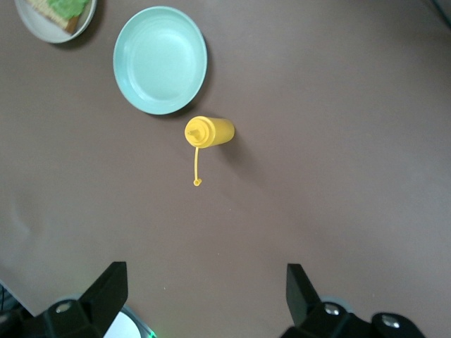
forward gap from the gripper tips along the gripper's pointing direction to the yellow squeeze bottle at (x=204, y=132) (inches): 10
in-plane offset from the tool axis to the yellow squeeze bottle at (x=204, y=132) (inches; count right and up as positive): -1, +3
